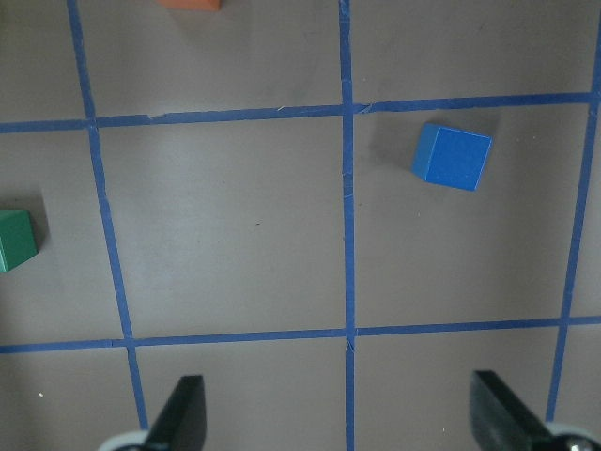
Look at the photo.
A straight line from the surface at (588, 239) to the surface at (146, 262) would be 46.0 cm long.
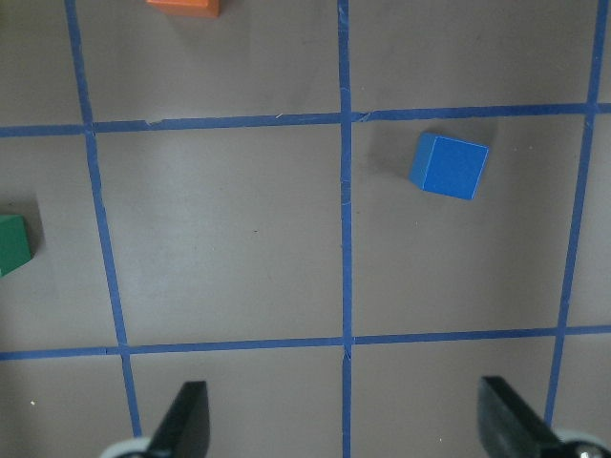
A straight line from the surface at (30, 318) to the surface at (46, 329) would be 2.0 cm long.
